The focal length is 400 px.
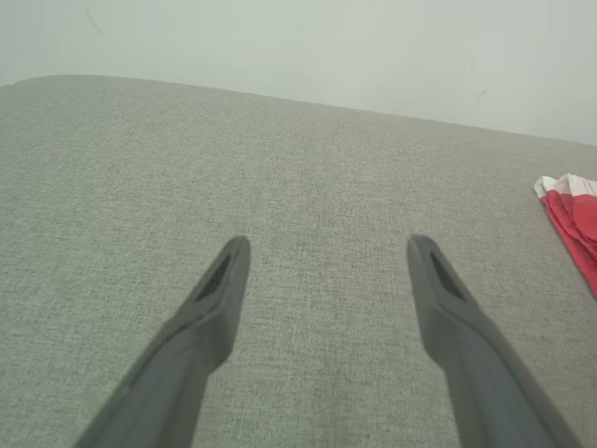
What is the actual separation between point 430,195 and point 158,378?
26.1cm

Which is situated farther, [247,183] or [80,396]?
[247,183]

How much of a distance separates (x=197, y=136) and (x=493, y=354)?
30.7 centimetres

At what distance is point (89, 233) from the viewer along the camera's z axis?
0.235 metres

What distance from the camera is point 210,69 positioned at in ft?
2.063

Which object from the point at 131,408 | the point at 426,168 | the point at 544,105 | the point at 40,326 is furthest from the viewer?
the point at 544,105

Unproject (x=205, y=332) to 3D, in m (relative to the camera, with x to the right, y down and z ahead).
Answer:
(-0.019, 0.023, 0.082)

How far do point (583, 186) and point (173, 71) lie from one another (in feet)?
1.902

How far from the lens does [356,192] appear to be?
0.935 feet

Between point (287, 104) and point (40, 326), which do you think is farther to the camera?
point (287, 104)

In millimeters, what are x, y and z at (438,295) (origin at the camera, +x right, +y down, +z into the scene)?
(31, 16, 85)

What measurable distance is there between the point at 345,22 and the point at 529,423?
0.621 m

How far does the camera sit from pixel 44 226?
23.7 centimetres

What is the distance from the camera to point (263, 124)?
36.8 cm

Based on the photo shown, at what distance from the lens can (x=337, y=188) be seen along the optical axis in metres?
0.286

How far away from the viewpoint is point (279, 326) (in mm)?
195

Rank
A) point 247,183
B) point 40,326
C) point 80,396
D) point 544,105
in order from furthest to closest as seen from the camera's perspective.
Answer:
point 544,105 → point 247,183 → point 40,326 → point 80,396

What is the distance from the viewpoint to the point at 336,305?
0.677ft

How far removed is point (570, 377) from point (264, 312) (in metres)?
0.161

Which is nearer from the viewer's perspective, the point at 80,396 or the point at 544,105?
the point at 80,396

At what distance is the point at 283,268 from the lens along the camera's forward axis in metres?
0.223

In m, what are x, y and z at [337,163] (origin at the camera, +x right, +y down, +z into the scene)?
(0.033, -0.049, 0.319)
